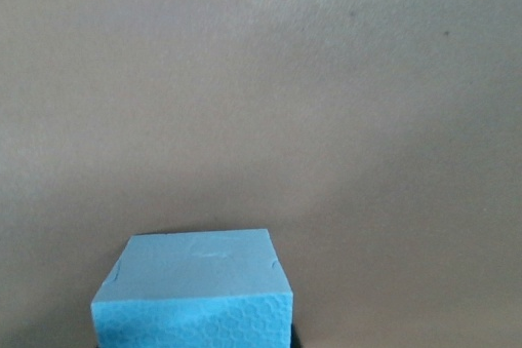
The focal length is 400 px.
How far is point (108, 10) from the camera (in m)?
0.150
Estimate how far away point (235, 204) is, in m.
0.169
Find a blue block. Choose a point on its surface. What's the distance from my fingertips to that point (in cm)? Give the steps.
Where the fingertips would meet: at (203, 342), depth ≈ 16.4 cm
Blue block: at (193, 308), depth ≈ 11.7 cm
Ahead = object depth - fingertip depth = 11.7 - 16.4 = -4.7 cm
Right of the fingertips ≈ 0.0 cm
Down from the fingertips ≈ -2.7 cm
Distance = √(ahead² + right² + down²) = √((-4.7)² + 0.0² + (-2.7)²) = 5.4 cm
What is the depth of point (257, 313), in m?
0.118
